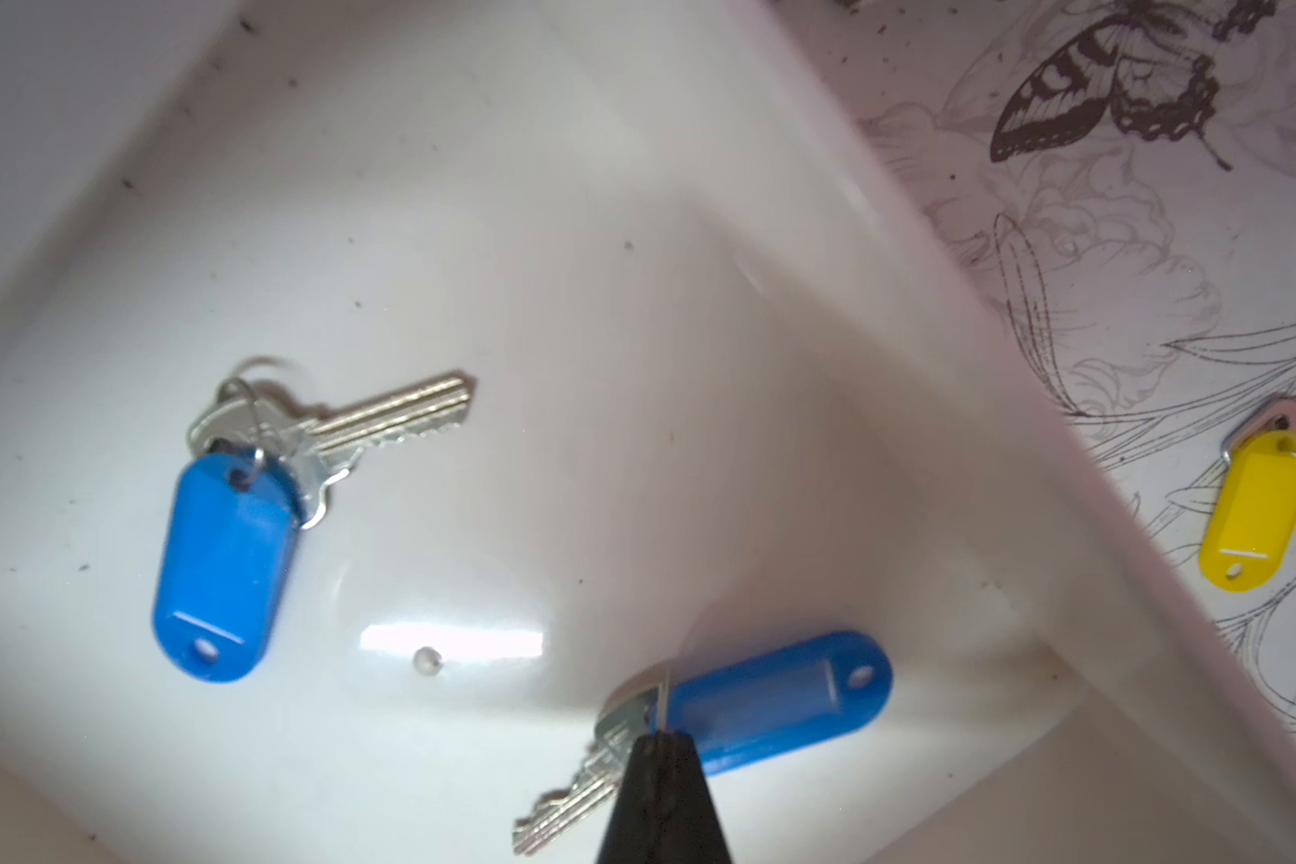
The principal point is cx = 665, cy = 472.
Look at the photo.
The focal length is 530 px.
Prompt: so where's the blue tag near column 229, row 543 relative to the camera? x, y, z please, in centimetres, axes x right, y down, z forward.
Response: (-8.2, 1.4, 10.1)

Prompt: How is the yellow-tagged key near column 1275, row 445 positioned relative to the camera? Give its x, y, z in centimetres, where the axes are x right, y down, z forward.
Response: (18.6, -0.5, 16.1)

